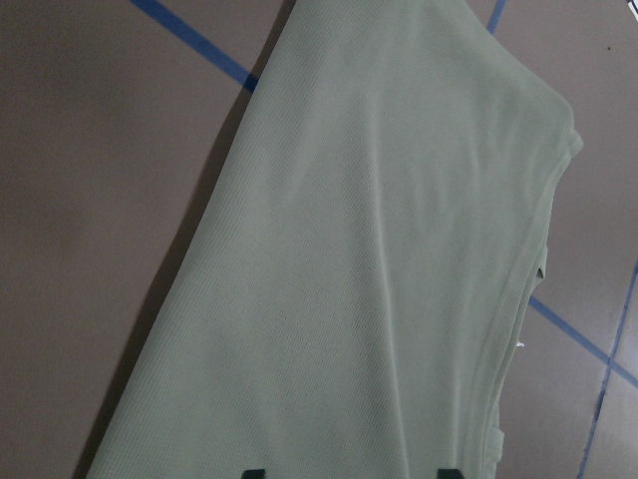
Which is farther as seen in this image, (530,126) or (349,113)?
(530,126)

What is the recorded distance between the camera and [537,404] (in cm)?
46.2

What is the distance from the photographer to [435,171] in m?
0.36

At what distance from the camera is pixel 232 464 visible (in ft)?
0.89

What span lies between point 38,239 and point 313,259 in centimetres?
15.3

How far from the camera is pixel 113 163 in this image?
234mm

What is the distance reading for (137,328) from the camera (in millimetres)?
245

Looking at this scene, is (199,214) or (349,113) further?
(349,113)

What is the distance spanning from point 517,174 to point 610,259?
208 mm

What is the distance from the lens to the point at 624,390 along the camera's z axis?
569 millimetres

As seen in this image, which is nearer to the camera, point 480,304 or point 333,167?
point 333,167

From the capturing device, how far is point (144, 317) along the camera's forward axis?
247 mm

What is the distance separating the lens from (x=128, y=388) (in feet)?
0.79

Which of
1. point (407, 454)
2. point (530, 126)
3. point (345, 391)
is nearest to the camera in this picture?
point (345, 391)

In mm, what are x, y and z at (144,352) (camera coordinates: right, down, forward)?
(-92, 58, 244)

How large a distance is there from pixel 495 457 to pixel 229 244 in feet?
1.07

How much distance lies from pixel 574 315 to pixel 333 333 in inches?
12.57

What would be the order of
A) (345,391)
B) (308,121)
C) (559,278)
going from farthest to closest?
(559,278)
(345,391)
(308,121)

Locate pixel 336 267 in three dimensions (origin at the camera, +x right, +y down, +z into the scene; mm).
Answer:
(11, 17, 310)

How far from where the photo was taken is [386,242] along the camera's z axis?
33.7cm

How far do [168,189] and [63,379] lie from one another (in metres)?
0.11

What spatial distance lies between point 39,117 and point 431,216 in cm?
26.4

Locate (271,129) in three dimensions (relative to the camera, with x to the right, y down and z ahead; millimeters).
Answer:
(-29, -69, 282)
